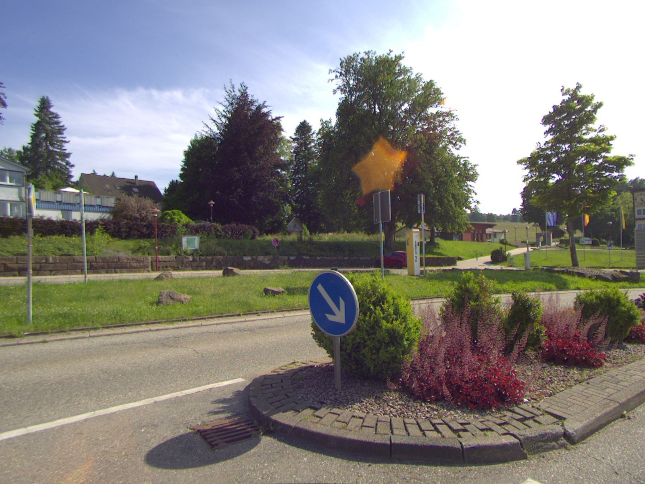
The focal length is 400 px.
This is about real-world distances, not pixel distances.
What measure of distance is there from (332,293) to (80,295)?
8.40 meters

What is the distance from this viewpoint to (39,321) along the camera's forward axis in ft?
23.6

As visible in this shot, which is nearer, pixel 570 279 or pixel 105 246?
pixel 570 279

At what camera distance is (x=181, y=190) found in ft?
211

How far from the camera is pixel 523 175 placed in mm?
24267

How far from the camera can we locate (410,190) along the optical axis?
4187cm

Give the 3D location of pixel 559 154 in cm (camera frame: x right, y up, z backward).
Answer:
(1278, 453, -2176)

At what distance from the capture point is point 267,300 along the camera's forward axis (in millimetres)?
10099

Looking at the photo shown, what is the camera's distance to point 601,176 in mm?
21940

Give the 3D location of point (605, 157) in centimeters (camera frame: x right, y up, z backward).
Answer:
(1544, 445, -2209)

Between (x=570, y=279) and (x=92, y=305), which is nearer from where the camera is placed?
(x=92, y=305)

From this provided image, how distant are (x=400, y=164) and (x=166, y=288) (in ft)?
105

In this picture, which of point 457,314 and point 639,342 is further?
point 639,342

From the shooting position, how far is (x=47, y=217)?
30695 mm

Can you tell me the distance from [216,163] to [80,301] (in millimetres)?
59655

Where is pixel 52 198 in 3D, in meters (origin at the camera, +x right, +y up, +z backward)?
(-25.76, 4.01, -37.23)

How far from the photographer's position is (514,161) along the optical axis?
79.1ft

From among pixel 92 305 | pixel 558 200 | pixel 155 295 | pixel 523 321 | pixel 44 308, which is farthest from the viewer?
pixel 558 200

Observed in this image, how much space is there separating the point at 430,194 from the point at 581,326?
3494cm

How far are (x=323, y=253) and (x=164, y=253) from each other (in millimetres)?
14945

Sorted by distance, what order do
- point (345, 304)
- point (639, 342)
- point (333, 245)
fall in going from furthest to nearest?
1. point (333, 245)
2. point (639, 342)
3. point (345, 304)

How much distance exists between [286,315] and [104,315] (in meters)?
3.83

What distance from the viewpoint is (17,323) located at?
23.1ft
